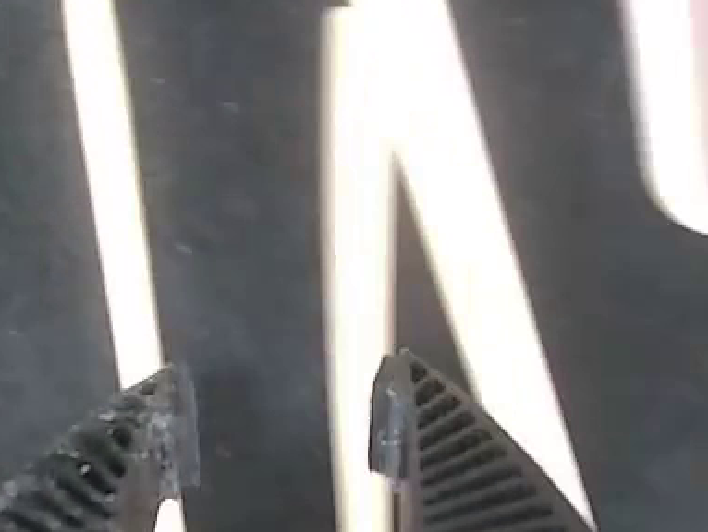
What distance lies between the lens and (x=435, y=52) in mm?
132

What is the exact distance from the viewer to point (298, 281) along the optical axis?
13.8 cm

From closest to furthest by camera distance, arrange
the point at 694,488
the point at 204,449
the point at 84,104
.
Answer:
the point at 84,104, the point at 204,449, the point at 694,488

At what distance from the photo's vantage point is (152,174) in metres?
0.126

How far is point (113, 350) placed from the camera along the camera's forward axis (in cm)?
13.3

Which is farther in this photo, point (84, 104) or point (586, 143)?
point (586, 143)

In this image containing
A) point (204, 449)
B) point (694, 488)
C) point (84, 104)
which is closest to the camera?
point (84, 104)

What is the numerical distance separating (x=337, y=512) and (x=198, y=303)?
0.049 meters

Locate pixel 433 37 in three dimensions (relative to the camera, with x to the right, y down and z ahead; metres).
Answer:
(0.012, -0.035, 0.132)

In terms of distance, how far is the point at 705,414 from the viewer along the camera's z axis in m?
0.169

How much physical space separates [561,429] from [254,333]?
0.062 m

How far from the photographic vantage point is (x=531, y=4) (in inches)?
5.27

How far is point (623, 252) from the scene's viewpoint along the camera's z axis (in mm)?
152

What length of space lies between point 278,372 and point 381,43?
0.185 feet

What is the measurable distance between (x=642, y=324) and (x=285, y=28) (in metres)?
0.084

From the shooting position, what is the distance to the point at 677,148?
0.142m

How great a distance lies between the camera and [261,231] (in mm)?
134

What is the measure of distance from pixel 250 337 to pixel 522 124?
5.6 centimetres

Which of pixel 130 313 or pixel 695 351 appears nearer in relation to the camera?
pixel 130 313

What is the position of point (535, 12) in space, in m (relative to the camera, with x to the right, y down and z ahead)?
(0.028, -0.039, 0.135)

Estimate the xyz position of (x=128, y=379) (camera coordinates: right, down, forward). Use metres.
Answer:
(-0.037, 0.019, 0.136)

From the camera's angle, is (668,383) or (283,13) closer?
(283,13)

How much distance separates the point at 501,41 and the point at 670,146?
0.110 feet
